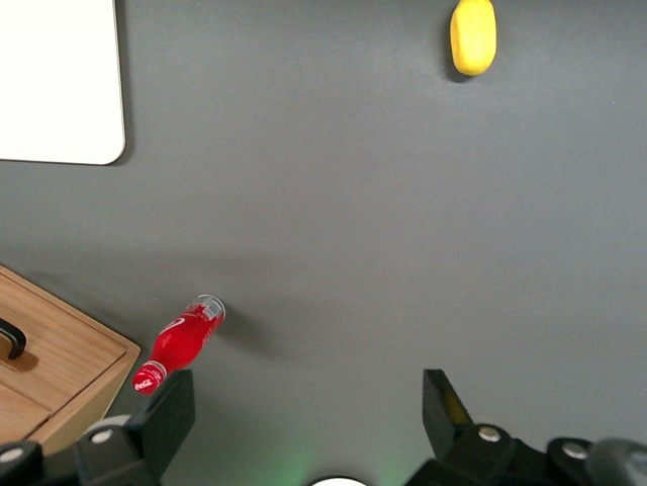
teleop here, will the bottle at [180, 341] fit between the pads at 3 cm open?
No
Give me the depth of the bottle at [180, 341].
18.1 in from the camera.
